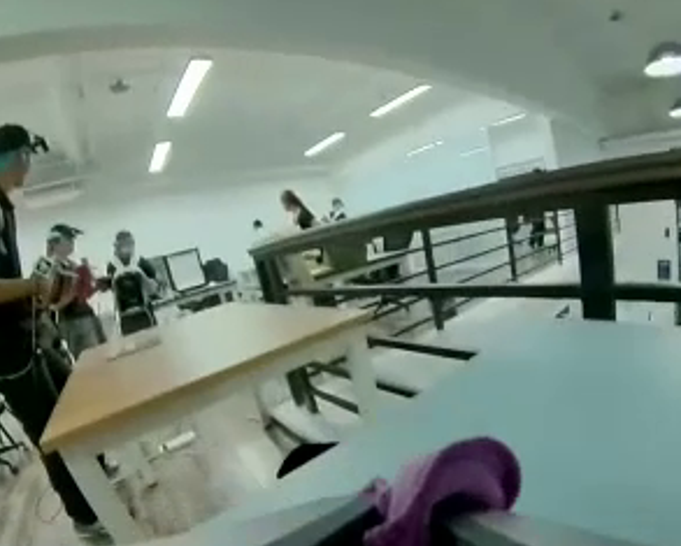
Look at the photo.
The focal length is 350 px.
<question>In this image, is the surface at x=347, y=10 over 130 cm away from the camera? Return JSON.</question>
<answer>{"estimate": true}</answer>
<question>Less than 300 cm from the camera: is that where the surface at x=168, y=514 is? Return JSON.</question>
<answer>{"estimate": true}</answer>
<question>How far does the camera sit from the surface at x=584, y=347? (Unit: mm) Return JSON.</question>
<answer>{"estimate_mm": 404}</answer>
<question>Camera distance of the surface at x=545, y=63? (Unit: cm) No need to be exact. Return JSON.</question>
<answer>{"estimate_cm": 324}</answer>
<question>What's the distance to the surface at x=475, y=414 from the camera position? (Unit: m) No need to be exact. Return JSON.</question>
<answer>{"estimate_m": 0.33}</answer>
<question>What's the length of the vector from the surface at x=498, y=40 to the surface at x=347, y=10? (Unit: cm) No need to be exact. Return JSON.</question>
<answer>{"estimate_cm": 165}</answer>
